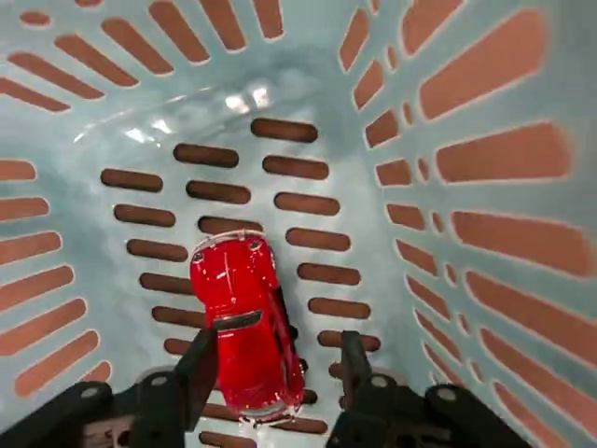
> For this image, is the red toy car at (244, 328) less than 8 cm away from the camera?
Nope
> From where this photo was taken, how far away is the spot at pixel (61, 266), in cm?
19.0 cm
> Give me the range from the camera to the spot at pixel (270, 91). Answer in cm.
20.0 cm
